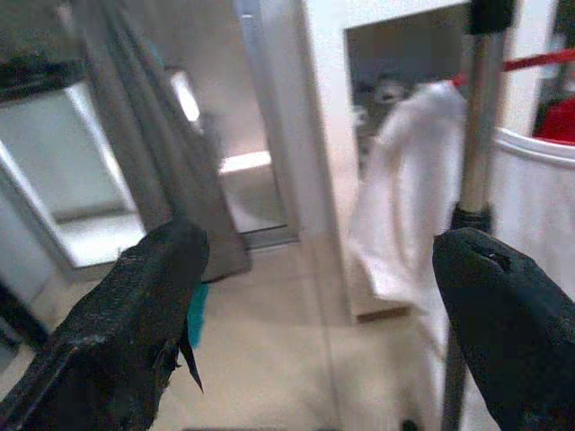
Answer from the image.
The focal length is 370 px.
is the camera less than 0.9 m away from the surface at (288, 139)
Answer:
No.
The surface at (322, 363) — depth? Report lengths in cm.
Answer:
95.5 cm.
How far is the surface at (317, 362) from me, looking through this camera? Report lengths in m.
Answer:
0.957 m.
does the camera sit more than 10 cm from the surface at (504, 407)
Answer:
No.
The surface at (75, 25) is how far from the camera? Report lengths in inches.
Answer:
32.6 in.
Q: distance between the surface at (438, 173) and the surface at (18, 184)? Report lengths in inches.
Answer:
52.9 in.
